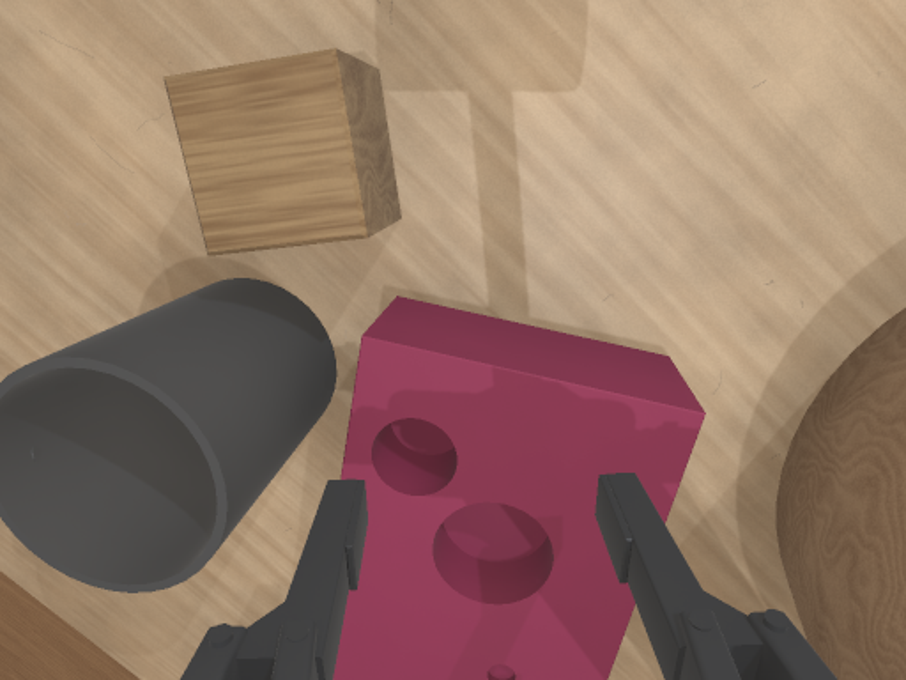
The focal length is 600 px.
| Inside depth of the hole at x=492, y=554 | 0.023 m |
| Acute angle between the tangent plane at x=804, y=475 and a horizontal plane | 81° |
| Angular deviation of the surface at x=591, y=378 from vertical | 0° |
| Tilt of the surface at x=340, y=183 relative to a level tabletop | 0° |
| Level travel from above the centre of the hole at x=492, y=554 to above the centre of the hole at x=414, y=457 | 0.046 m |
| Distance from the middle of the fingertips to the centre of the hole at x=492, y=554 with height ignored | 0.043 m |
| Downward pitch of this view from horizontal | 71° |
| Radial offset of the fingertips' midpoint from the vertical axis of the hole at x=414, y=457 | 0.027 m |
